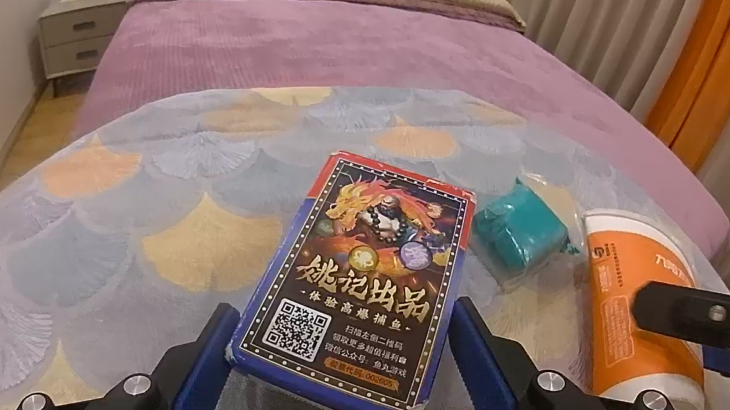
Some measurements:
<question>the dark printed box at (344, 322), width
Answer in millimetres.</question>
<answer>58</answer>
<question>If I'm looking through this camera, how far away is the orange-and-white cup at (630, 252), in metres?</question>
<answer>0.145</answer>
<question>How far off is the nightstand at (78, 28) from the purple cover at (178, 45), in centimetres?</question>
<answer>107.3</answer>
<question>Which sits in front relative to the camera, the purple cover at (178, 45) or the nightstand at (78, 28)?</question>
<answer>purple cover</answer>
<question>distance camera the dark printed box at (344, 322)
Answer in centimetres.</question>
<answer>11.0</answer>
